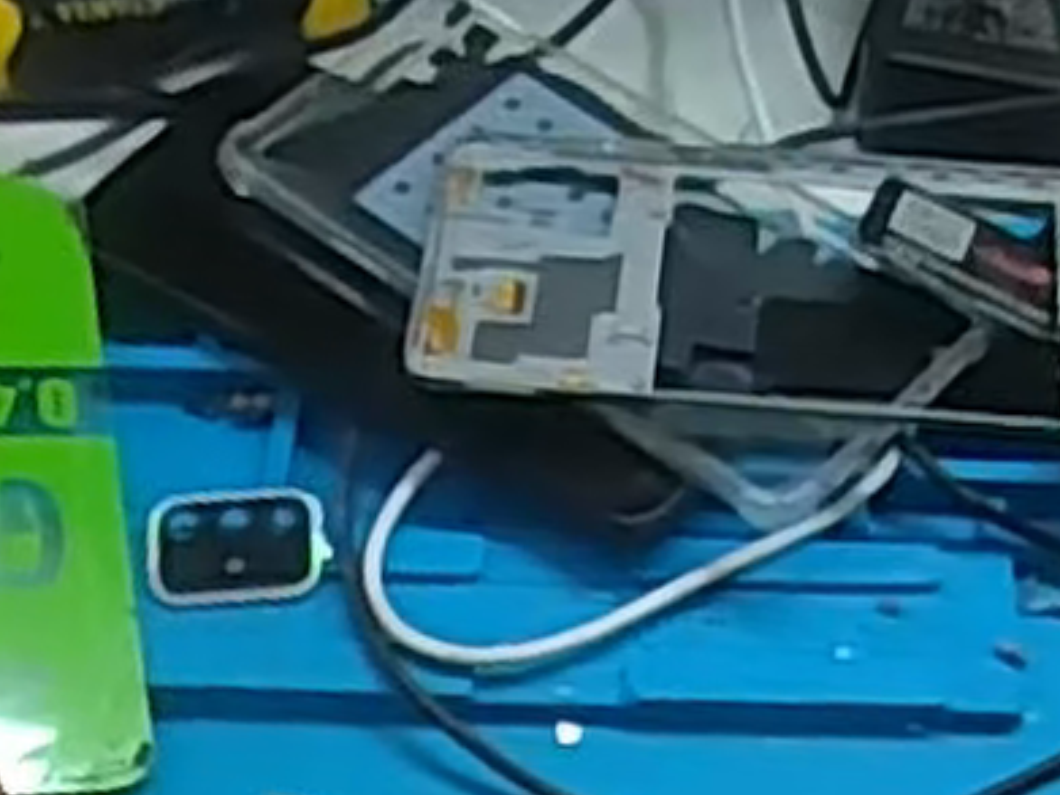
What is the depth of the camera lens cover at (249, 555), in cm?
43.3
